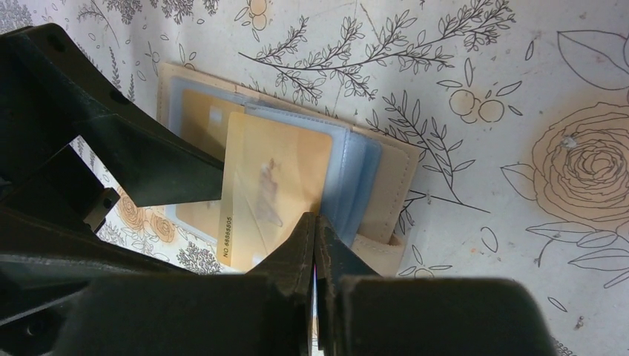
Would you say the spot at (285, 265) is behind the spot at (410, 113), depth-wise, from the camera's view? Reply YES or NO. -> NO
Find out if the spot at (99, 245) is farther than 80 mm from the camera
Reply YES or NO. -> YES
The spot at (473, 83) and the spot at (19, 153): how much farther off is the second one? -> around 22 mm
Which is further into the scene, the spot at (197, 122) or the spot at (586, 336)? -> the spot at (197, 122)
